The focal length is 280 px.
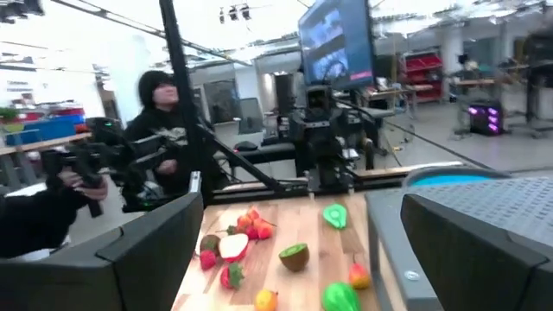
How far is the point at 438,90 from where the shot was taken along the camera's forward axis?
4892mm

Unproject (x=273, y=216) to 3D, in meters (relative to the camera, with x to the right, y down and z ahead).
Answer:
(-0.011, 0.146, 0.700)

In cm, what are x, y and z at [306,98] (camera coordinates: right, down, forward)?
(6.4, -13.1, 62.8)

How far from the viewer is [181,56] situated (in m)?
0.745

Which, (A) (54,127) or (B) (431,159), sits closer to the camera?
(A) (54,127)

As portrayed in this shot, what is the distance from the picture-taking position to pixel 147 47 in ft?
14.334

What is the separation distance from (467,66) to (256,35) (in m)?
3.593

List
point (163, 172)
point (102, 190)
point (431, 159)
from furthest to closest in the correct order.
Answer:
1. point (431, 159)
2. point (163, 172)
3. point (102, 190)

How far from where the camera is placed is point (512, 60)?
4252 mm

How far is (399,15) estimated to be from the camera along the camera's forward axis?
4.577 metres

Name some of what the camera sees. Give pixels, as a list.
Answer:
- person (160, 130)

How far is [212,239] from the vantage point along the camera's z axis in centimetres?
55.3

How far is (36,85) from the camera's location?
3993 mm

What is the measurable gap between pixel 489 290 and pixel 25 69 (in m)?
5.384

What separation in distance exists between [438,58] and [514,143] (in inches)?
73.26

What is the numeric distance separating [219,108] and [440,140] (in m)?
3.741

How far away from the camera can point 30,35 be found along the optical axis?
389.0cm

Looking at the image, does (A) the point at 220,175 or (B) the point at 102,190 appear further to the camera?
(A) the point at 220,175
